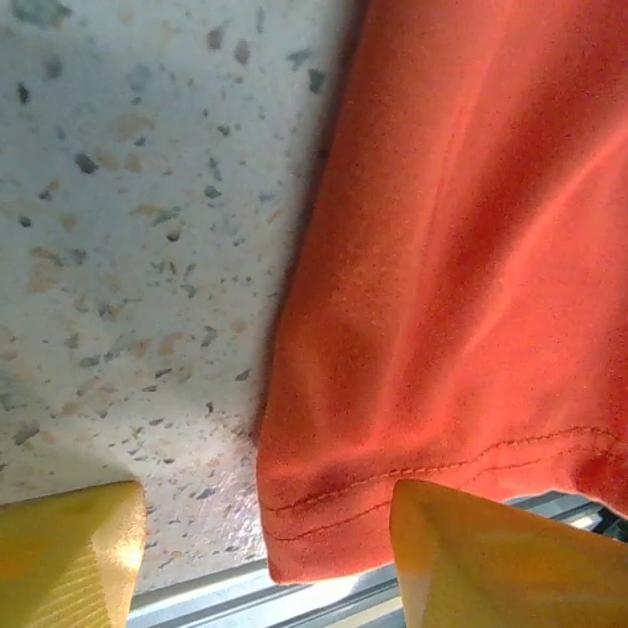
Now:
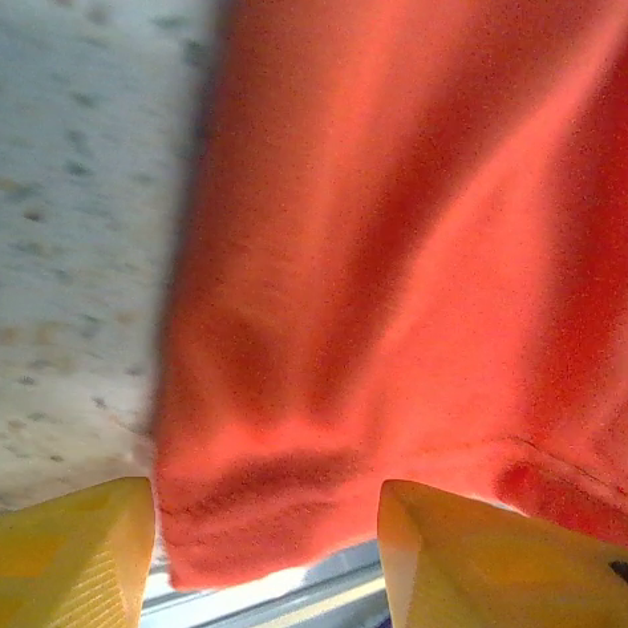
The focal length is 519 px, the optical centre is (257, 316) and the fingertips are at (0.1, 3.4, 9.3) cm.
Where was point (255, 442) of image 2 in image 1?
[348, 441]
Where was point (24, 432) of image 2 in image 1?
[143, 437]
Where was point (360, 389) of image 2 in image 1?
[447, 385]
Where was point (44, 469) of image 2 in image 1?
[156, 470]
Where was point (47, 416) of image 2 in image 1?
[163, 421]
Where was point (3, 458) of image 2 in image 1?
[124, 461]
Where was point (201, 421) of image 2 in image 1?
[300, 422]
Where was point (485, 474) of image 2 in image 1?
[565, 465]
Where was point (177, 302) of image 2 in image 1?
[284, 309]
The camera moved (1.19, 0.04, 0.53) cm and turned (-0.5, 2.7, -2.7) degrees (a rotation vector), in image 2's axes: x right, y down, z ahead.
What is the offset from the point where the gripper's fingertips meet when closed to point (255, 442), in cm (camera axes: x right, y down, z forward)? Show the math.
In image 1: (348, 441)
Lens distortion: small
Corrected for the turn = (348, 441) rotated by (0.5, -2.7, 2.7) degrees = (317, 439)
Disparity in x = 317 - 255 = 62 px
Pixels from centre = 317 - 257 = 60 px
Depth = (focal length * move right - pixels from centre * move ahead) / disparity = (519 * 1.19 - 60 * 0.53) / 62 = (617.61 - 31.8) / 62 = 585.81 / 62 = 9.4 cm
Right of the camera = (x - centre x) * depth / focal length = (255 - 257) * 9.4 / 519 = 0.0 cm
Down from the camera = (y - centre y) * depth / focal length = (442 - 316) * 9.4 / 519 = 2.3 cm
Offset = (right, down, depth) - fingertips = (0.0, 2.3, 9.4) - (0.1, 3.4, 9.3) = (-0.1, -1.1, 0.1) cm
Between the fingers? maybe
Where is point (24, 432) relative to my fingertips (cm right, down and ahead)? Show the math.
In image 1: (143, 437)
Lens distortion: small
Corrected for the turn = (143, 437) rotated by (0.5, -2.7, 2.7) degrees = (112, 428)
Disparity in x = 112 - 24 = 88 px
Pixels from centre = 112 - 257 = -145 px
Depth = (focal length * move right - pixels from centre * move ahead) / disparity = (519 * 1.19 - (-145) * 0.53) / 88 = (617.61 - (-76.85)) / 88 = 694.46 / 88 = 7.9 cm
Right of the camera = (x - centre x) * depth / focal length = (24 - 257) * 7.9 / 519 = -3.5 cm
Down from the camera = (y - centre y) * depth / focal length = (432 - 316) * 7.9 / 519 = 1.8 cm
Offset = (right, down, depth) - fingertips = (-3.5, 1.8, 7.9) - (0.1, 3.4, 9.3) = (-3.6, -1.6, -1.4) cm
Between the fingers? no
